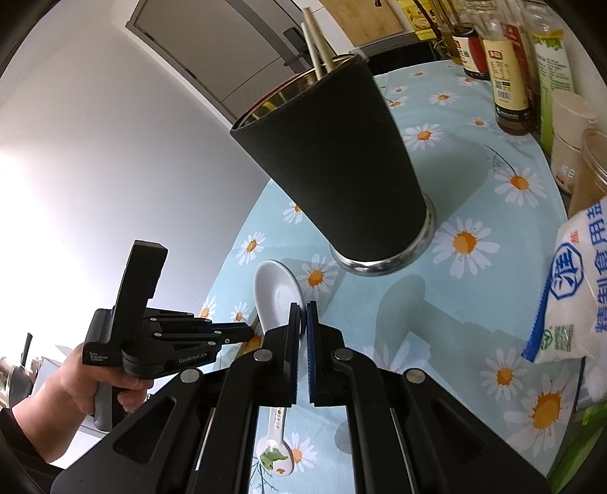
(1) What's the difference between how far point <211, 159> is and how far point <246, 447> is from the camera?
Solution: Roughly 1394 millimeters.
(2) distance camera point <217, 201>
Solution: About 1500 millimeters.
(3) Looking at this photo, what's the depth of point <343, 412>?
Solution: Approximately 152 millimeters.
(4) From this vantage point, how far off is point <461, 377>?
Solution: Approximately 116 millimeters.
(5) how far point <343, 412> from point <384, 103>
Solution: Somewhere around 225 millimeters.
